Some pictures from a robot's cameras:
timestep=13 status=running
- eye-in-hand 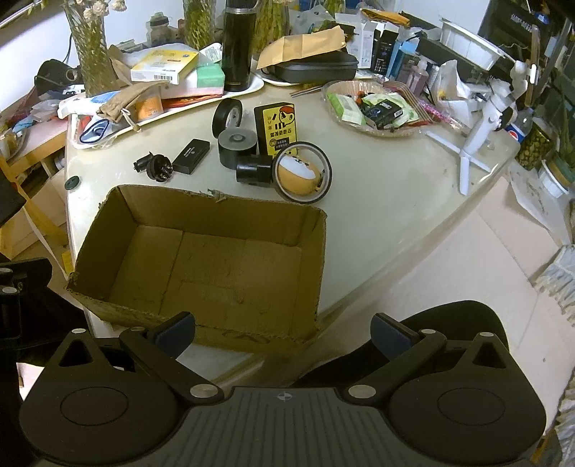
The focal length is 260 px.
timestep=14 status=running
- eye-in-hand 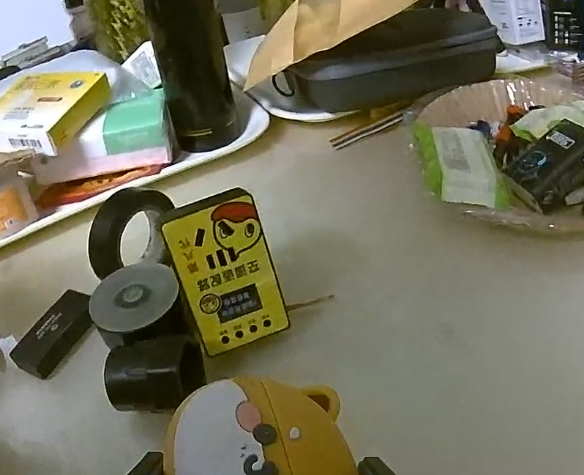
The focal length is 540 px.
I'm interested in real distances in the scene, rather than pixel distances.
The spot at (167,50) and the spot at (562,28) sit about 48 cm from each other.
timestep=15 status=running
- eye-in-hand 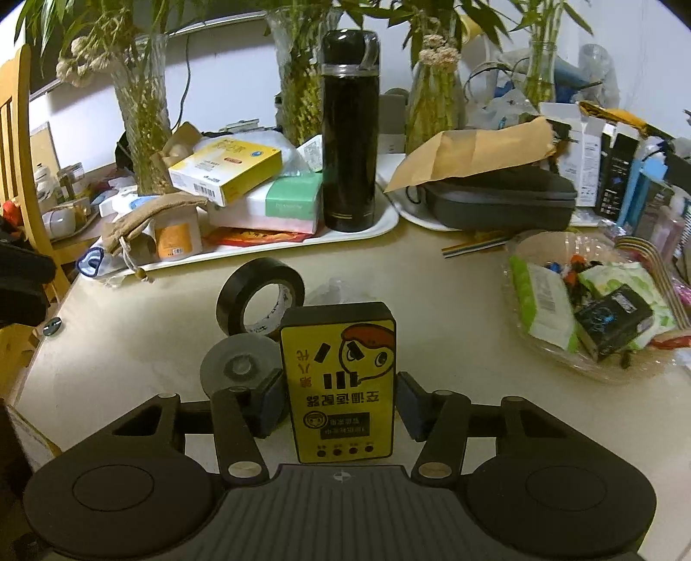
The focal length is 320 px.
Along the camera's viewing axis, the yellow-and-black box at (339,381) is 13 cm out.
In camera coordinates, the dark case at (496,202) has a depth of 32 cm.
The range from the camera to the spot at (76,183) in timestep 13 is 34 cm.
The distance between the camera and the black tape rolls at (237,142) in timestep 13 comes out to 37 cm.
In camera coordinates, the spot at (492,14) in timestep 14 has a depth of 63 cm.
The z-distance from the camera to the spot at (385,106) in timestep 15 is 67 cm.
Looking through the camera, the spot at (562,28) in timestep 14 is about 60 cm away.
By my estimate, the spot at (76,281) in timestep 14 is 41 cm from the camera.
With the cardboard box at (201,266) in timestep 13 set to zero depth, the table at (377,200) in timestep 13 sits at 10 cm.
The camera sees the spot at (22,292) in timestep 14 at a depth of 41 cm.
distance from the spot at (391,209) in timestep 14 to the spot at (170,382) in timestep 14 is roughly 23 cm
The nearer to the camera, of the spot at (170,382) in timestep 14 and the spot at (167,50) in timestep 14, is the spot at (170,382) in timestep 14.
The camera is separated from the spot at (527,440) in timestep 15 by 6 cm.
